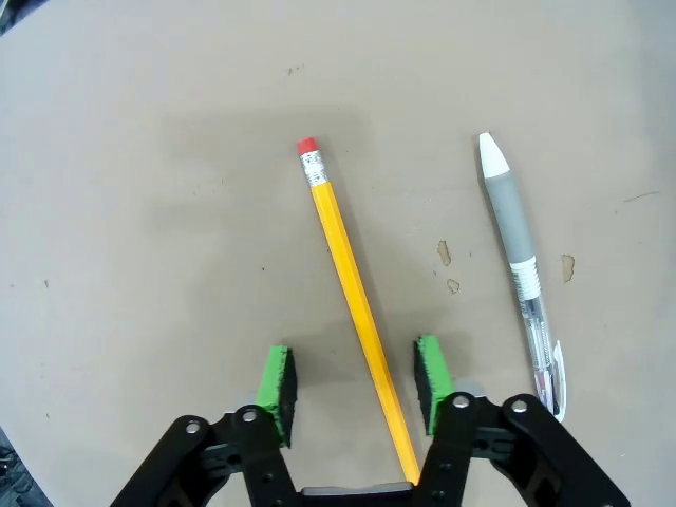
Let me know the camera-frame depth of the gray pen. Roughly 5.8 inches.
